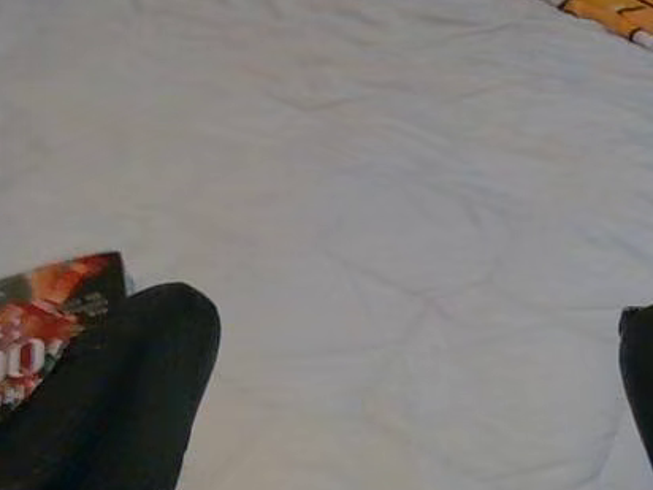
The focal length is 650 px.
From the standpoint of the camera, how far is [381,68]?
0.632 metres

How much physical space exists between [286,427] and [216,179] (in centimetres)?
23.8

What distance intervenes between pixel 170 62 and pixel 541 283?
1.546 feet

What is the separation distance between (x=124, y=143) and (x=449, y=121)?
267mm

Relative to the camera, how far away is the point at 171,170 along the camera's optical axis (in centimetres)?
50.0

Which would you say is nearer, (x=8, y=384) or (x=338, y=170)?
(x=8, y=384)

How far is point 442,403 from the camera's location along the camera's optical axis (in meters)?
0.301

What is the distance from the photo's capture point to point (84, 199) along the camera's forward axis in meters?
0.475

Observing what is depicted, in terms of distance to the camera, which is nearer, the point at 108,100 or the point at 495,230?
the point at 495,230

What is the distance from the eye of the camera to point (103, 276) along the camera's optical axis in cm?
36.2

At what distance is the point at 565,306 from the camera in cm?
34.9

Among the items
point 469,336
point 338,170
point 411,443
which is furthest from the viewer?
point 338,170

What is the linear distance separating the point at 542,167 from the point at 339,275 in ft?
0.615

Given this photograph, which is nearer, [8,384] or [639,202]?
[8,384]

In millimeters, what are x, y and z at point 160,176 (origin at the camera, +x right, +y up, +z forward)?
(-123, 50, 495)

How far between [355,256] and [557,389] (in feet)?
0.479

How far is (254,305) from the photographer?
36.6cm

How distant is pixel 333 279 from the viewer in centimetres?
38.0

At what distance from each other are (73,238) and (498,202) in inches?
11.10

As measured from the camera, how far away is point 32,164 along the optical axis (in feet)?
1.723

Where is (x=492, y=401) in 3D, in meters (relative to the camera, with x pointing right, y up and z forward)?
(0.079, -0.075, 0.301)

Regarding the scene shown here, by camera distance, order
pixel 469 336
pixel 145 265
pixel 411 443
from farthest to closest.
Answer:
pixel 145 265 → pixel 469 336 → pixel 411 443

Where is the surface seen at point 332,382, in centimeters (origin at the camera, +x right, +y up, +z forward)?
(0.3, -6.8, 31.5)
